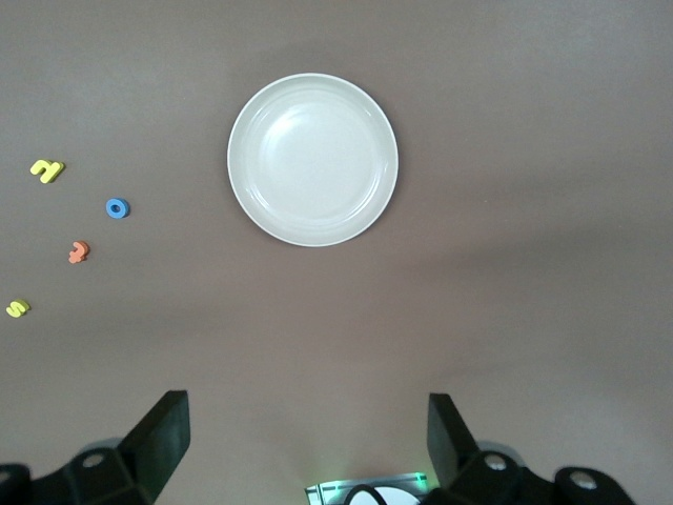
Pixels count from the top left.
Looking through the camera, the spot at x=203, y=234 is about 524 mm away.
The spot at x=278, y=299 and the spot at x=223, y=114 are 244 mm apart.
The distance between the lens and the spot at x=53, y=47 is 456 mm.
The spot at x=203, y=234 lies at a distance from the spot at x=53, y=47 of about 264 mm.
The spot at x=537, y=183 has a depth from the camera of 500 mm.
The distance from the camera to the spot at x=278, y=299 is 553 mm.
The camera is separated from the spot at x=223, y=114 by 478 mm.
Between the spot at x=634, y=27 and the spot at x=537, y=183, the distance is 189 mm.
